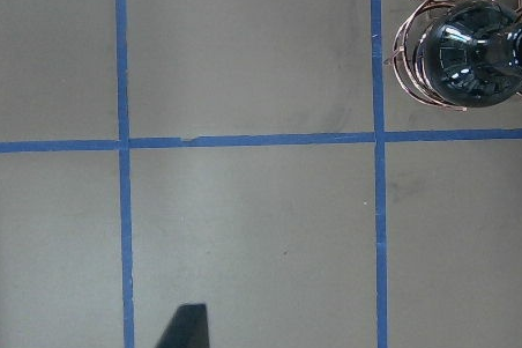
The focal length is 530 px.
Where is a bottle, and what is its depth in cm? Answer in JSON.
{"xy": [476, 56], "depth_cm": 31.6}
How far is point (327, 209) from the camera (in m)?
0.51
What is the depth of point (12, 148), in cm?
51.1
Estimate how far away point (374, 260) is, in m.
0.52
